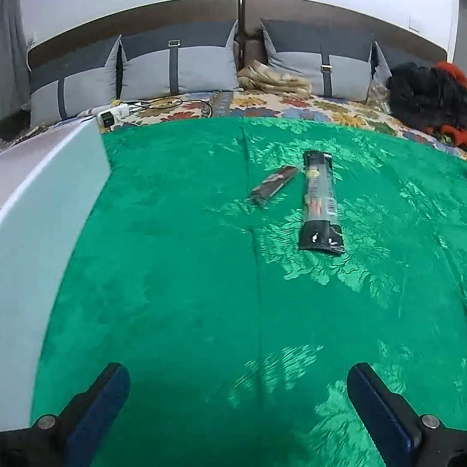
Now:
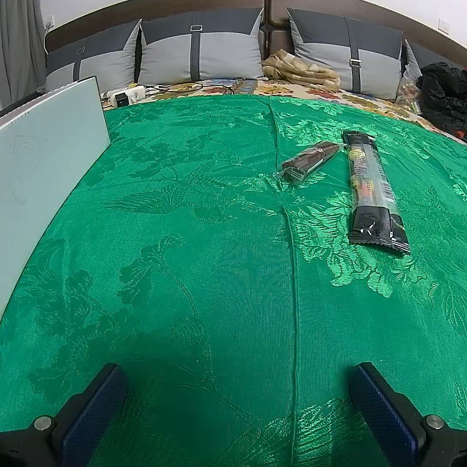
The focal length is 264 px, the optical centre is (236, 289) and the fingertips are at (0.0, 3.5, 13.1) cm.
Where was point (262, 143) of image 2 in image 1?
[236, 170]
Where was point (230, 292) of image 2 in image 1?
[211, 296]
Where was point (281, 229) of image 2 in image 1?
[249, 243]
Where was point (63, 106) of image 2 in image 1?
[74, 148]
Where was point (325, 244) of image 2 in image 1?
[281, 252]
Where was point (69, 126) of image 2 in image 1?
[81, 164]
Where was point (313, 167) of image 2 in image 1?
[275, 192]
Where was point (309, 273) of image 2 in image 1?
[268, 272]
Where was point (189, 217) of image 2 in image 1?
[181, 237]
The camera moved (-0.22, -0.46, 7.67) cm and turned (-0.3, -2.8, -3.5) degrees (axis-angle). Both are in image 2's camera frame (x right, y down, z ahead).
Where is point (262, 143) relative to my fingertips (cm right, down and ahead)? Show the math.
Same point in image 1: (236, 170)
Lens distortion: too large to triangulate
Estimated depth ≈ 24.9 cm
Right of the camera ≈ 2.8 cm
Down from the camera ≈ -15.5 cm
Offset = (right, down, depth) − fingertips = (2.8, -15.5, 24.9) − (0.0, 3.5, 13.1) = (2.8, -19.0, 11.8) cm
Between the fingers? no
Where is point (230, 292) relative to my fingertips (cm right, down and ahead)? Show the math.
Same point in image 1: (211, 296)
Lens distortion: small
Corrected for the turn = (211, 296) rotated by (0.3, 2.8, 3.5) degrees = (224, 293)
Disparity in x = 224 − 230 = -6 px, too small to triangulate
Estimated depth ≈ 13.8 cm
Right of the camera = (x − centre x) × depth / focal length = (230 − 236) × 13.8 / 264 = -0.3 cm
Down from the camera = (y − centre y) × depth / focal length = (292 − 289) × 13.8 / 264 = 0.2 cm
Offset = (right, down, depth) − fingertips = (-0.3, 0.2, 13.8) − (0.0, 3.5, 13.1) = (-0.3, -3.3, 0.7) cm
Between the fingers? no
